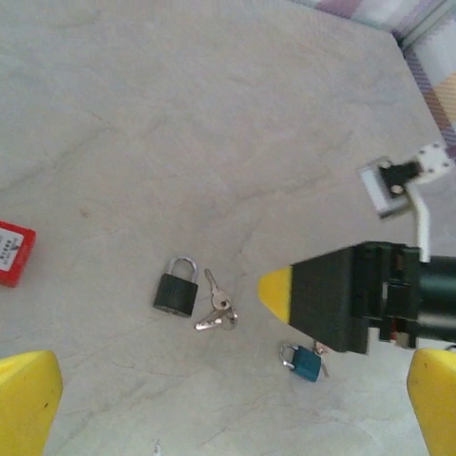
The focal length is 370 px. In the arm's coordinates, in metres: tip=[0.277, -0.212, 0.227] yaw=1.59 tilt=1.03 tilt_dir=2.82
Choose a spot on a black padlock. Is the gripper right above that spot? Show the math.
Black padlock: at (176, 294)
Where the gripper would land: (87, 406)
Gap right in the image ≈ 0.054 m
Gap up in the image ≈ 0.083 m
Image right, in the arm's axes = (cos(yaw), sin(yaw)) = (cos(1.59), sin(1.59)) = (-0.019, 1.000)
Image up, in the arm's axes = (-sin(yaw), cos(yaw)) = (-1.000, -0.019)
Move = gap right × image right + gap up × image up = 0.054 × (-0.019, 1.000) + 0.083 × (-1.000, -0.019) = (-0.084, 0.052) m
Goal = tip + move = (0.277, -0.212) + (-0.084, 0.052) = (0.193, -0.160) m
Distance to move = √((-0.084)² + 0.052²) = 0.099 m
Lined up (within 0.02 m)? 0.099 ≥ 0.02, so no
